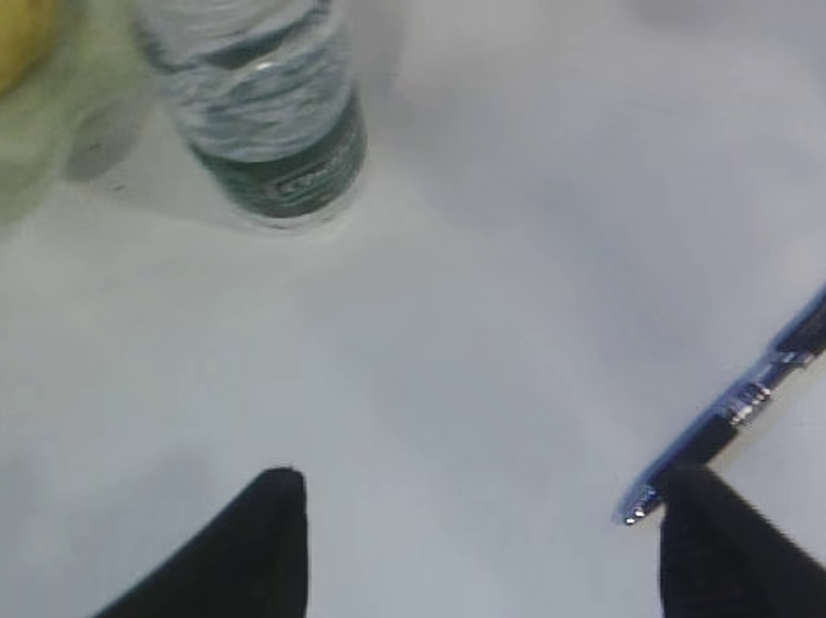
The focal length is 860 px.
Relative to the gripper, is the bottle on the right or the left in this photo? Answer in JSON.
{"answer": "left"}
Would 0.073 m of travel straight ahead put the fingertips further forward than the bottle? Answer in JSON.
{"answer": false}
